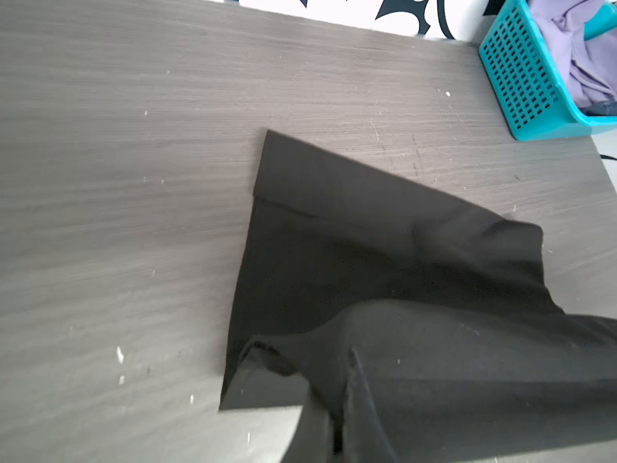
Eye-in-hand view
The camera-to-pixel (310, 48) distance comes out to 14 inches.
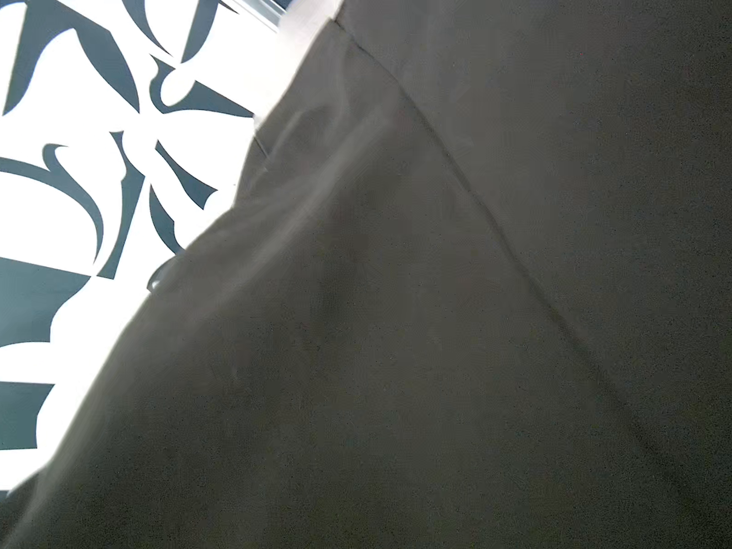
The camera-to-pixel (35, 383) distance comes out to 17 inches.
